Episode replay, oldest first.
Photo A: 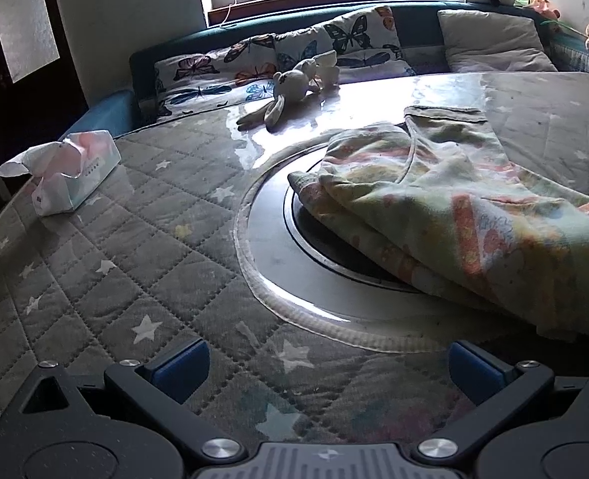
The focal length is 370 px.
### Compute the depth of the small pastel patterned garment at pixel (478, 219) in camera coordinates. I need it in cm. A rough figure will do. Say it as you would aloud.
Nineteen centimetres.

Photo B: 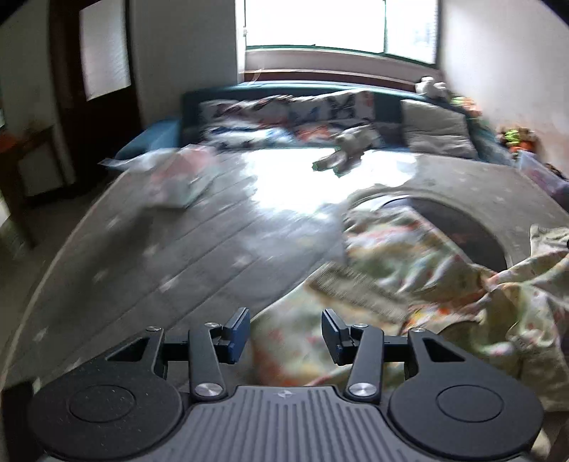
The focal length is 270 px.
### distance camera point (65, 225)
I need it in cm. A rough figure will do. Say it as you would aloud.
One hundred fifty-seven centimetres.

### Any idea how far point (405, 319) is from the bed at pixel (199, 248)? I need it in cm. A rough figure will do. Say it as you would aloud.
Twenty-five centimetres.

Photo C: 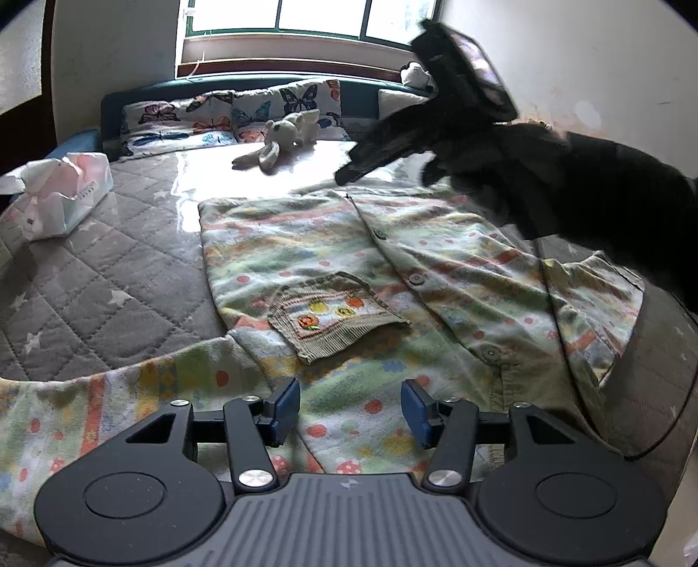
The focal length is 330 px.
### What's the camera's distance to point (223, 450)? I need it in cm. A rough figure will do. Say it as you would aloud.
Thirteen centimetres.

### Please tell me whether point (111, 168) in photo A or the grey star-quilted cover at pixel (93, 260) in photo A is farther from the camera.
Point (111, 168) in photo A.

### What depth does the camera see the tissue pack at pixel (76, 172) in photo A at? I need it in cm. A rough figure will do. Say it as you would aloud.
Forty centimetres.

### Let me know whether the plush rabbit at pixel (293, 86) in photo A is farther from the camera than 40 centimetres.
Yep.

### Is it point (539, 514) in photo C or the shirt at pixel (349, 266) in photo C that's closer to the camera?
Point (539, 514) in photo C.

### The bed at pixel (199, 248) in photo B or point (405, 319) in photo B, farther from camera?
The bed at pixel (199, 248) in photo B.

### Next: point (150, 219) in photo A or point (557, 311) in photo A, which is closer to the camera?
Point (557, 311) in photo A.

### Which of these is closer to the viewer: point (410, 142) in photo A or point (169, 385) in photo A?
Point (169, 385) in photo A.

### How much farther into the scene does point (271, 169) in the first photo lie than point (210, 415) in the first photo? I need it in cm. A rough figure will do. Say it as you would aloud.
Twenty centimetres.

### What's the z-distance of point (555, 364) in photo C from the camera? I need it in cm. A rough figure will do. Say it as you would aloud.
Twenty centimetres.

